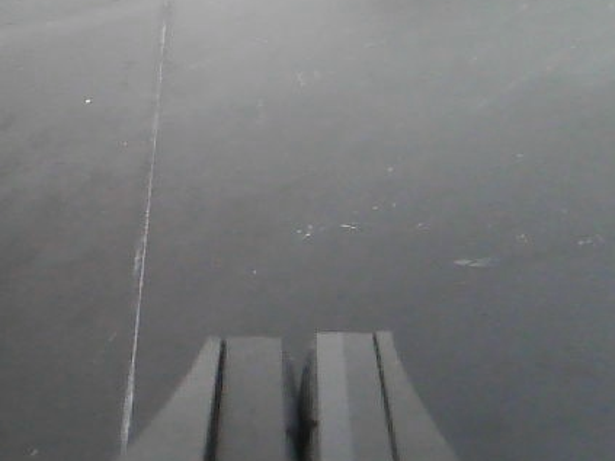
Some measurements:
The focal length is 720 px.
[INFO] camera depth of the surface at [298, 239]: 344 mm
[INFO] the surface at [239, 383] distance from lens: 102 mm
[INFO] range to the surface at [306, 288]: 317 mm
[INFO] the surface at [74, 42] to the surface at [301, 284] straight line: 374 mm
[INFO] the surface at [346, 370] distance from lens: 102 mm
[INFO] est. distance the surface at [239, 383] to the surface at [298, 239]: 242 mm
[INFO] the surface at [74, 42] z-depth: 587 mm
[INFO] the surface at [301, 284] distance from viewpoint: 320 mm
